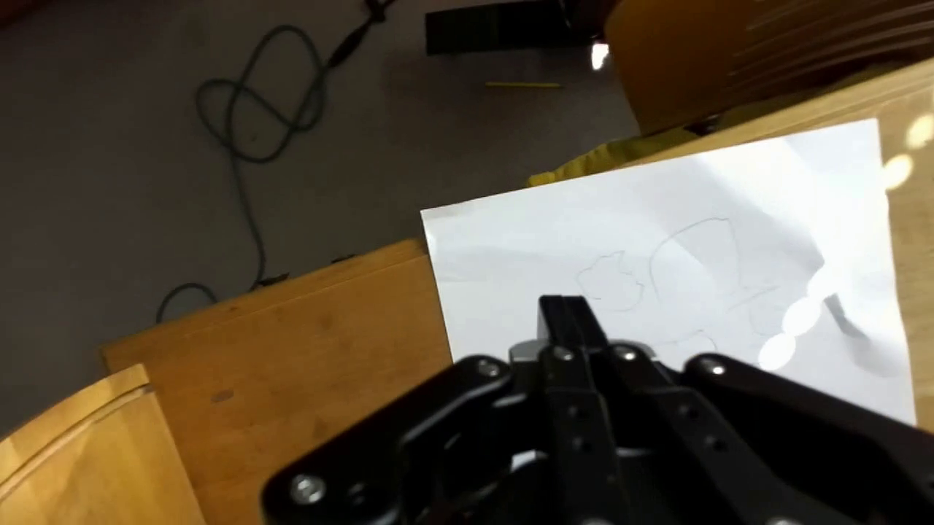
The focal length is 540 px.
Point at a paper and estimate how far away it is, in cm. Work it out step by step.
Pixel: (693, 273)
Opposite edges: (446, 330), (894, 271)
Size in the image = sqrt((894 - 446)^2 + (330 - 271)^2) = 452 px
Actual size ≈ 28.2 cm
Depth = focal length * actual size / size in the image = 540 * 28.2 / 452 = 33.7 cm
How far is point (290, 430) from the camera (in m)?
0.409
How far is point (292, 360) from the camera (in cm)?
40.0
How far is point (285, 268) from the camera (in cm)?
128.0
